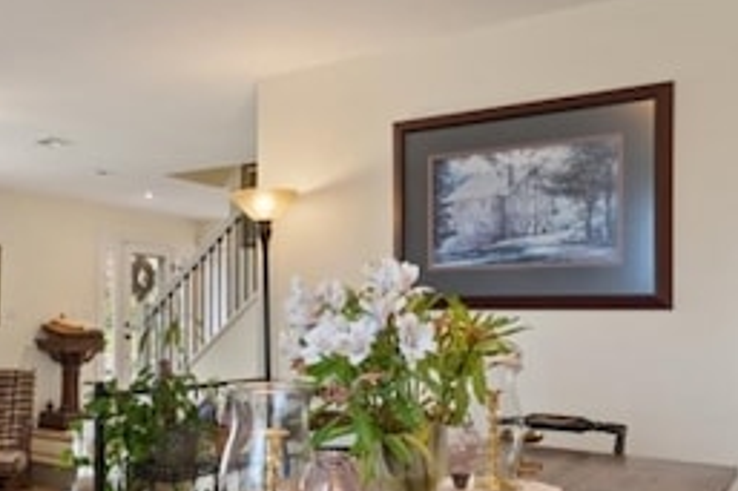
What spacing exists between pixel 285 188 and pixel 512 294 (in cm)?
128

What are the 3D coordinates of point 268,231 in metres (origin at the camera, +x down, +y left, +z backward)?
(-0.07, 0.56, -4.34)

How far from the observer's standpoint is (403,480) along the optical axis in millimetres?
1580

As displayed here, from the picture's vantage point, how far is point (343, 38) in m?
3.82

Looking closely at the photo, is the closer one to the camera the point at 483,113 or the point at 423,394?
the point at 423,394

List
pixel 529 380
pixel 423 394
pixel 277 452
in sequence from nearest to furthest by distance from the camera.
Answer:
pixel 277 452, pixel 423 394, pixel 529 380

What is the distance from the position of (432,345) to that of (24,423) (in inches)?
228

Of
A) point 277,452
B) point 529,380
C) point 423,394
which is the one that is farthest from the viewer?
point 529,380

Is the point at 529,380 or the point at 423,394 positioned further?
the point at 529,380

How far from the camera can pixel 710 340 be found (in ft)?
11.0

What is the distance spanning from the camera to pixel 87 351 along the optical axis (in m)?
7.20

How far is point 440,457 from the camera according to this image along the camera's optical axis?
165 cm

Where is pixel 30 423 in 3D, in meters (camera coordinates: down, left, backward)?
(1.53, 2.91, -6.41)

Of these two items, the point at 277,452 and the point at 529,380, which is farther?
the point at 529,380

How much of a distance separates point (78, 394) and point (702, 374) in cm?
565

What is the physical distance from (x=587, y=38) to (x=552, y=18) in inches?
6.7

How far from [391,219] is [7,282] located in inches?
176

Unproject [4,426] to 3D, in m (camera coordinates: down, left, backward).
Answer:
(1.51, 3.03, -6.17)

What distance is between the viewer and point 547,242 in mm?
3675

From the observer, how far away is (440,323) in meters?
1.67

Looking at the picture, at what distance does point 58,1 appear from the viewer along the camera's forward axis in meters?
3.12

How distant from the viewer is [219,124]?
511 centimetres

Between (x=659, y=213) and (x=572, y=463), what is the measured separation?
1.34 meters
